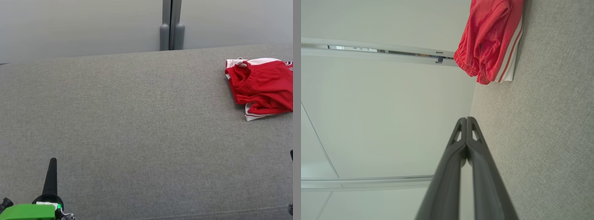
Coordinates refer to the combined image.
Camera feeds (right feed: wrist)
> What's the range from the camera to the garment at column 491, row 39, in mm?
It's roughly 225mm from the lens.
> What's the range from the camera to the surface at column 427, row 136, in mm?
It's roughly 1072mm from the lens.
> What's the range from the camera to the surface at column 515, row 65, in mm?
It's roughly 234mm from the lens.
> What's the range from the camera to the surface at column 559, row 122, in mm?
It's roughly 156mm from the lens.
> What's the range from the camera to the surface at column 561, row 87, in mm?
It's roughly 154mm from the lens.
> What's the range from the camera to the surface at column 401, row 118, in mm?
It's roughly 973mm from the lens.
